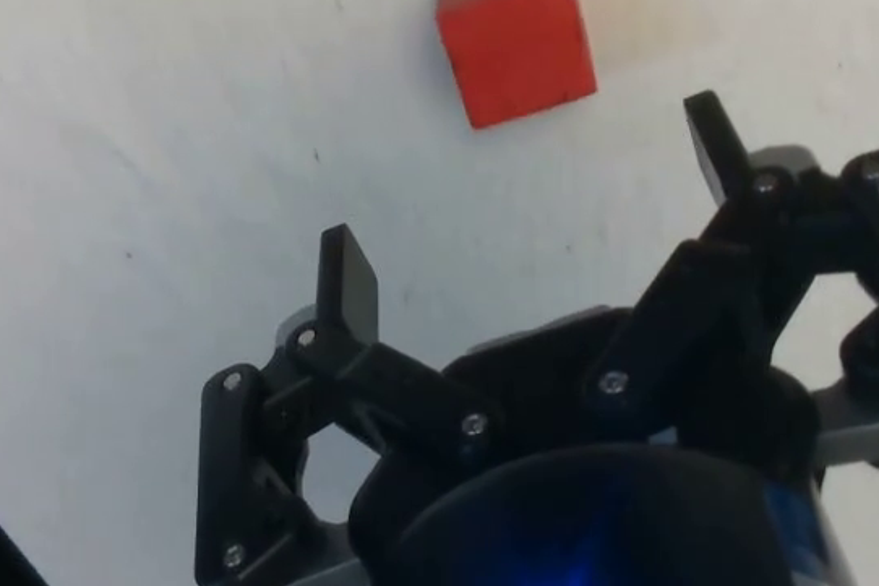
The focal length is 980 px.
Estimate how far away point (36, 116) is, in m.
0.450
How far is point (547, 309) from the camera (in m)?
0.484
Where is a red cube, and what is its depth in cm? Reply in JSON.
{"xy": [516, 31], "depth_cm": 35.7}
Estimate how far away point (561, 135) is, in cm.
43.2
